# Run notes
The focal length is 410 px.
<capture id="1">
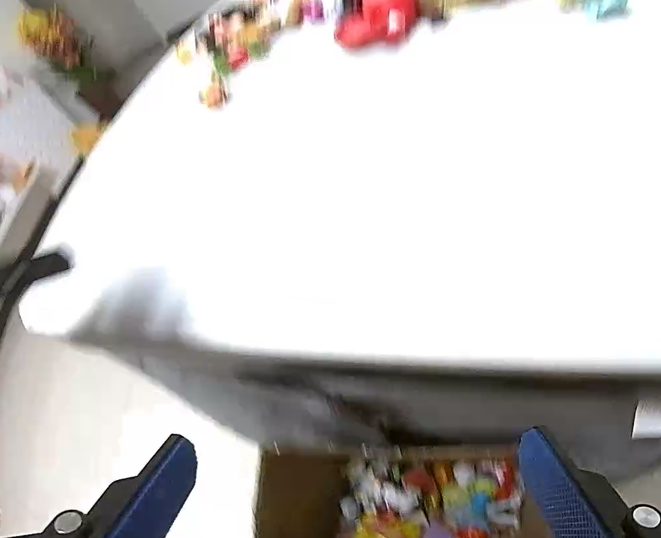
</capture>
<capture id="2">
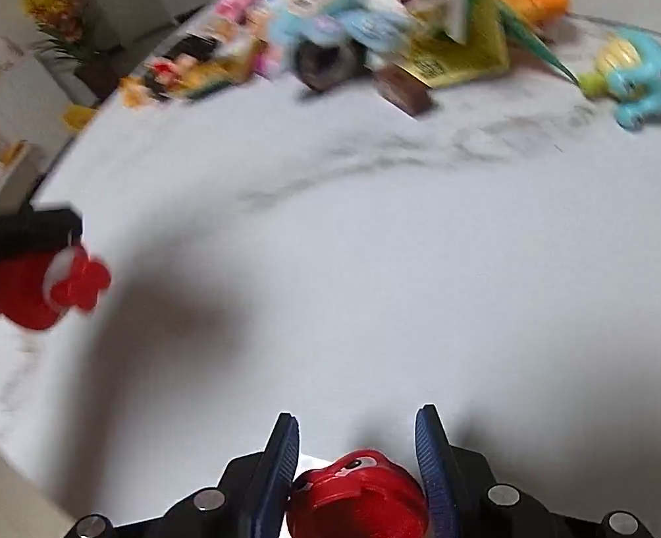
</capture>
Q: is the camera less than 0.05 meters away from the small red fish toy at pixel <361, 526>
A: No
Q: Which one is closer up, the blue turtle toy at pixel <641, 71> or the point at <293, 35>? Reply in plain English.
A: Going with the blue turtle toy at pixel <641, 71>.
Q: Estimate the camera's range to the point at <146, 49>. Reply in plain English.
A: Close to 3.077 meters.
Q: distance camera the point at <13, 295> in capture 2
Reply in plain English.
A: Its depth is about 0.124 meters.
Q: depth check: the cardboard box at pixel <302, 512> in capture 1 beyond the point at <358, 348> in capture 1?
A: Yes
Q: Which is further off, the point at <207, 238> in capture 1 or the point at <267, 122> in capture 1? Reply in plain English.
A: It would be the point at <267, 122> in capture 1.
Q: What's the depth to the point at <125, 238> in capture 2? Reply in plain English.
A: Estimated at 0.279 meters.
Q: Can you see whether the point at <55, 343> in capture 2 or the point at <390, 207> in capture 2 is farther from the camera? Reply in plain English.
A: I think the point at <55, 343> in capture 2.
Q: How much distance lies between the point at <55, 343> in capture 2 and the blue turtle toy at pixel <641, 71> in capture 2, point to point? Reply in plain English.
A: Looks like 0.432 meters.
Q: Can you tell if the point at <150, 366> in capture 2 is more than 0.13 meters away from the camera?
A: Yes
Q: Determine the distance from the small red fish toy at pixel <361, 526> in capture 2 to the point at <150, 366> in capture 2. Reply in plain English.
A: approx 0.162 meters
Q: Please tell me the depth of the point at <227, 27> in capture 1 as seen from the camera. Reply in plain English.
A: It's about 0.441 meters away.
